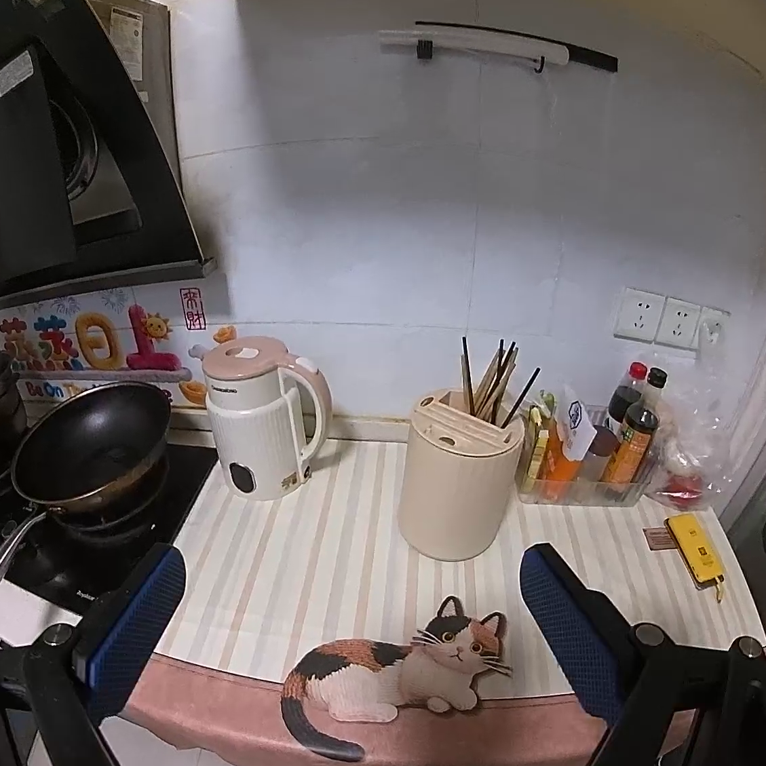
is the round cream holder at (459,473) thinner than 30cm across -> Yes.
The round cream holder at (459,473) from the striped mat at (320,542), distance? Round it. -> 25cm.
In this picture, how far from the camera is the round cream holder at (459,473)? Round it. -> 46cm.
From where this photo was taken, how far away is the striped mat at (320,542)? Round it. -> 60cm.
